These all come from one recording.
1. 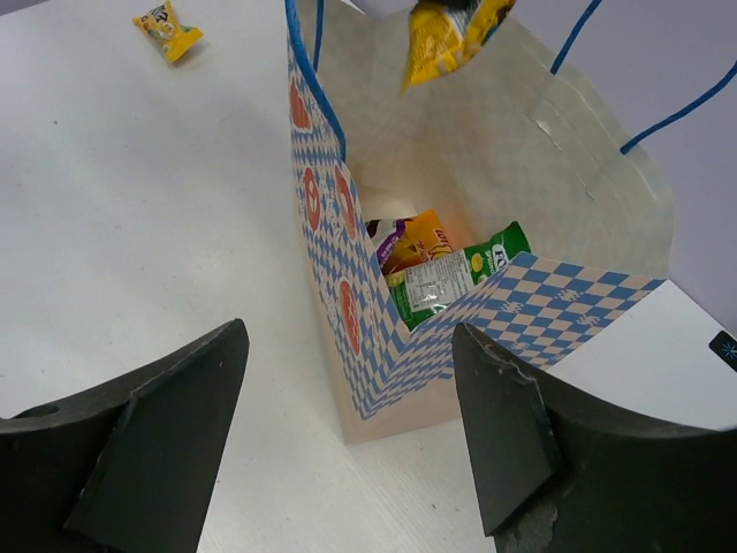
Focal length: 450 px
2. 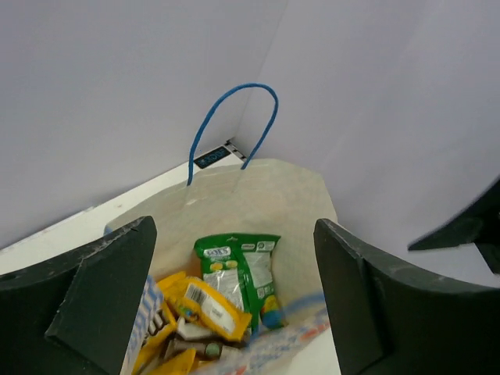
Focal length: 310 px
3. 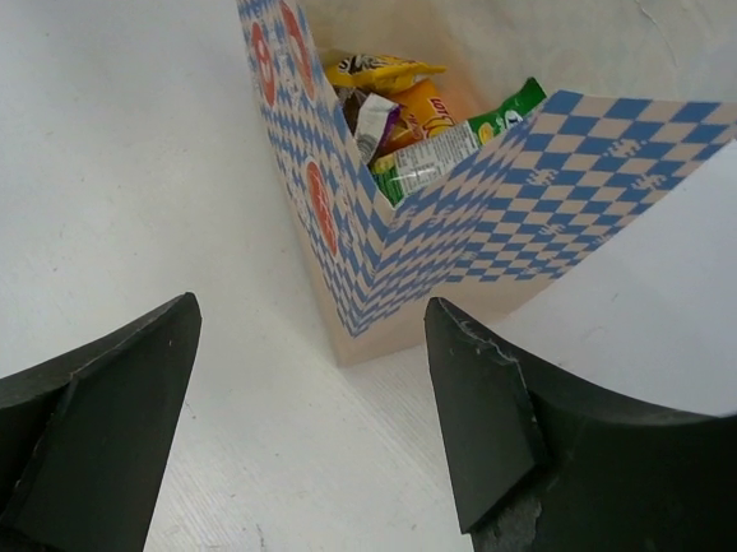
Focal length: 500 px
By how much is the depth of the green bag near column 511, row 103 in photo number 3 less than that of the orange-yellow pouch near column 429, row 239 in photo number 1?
11.4 centimetres
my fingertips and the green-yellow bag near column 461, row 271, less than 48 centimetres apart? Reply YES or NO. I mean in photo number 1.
YES
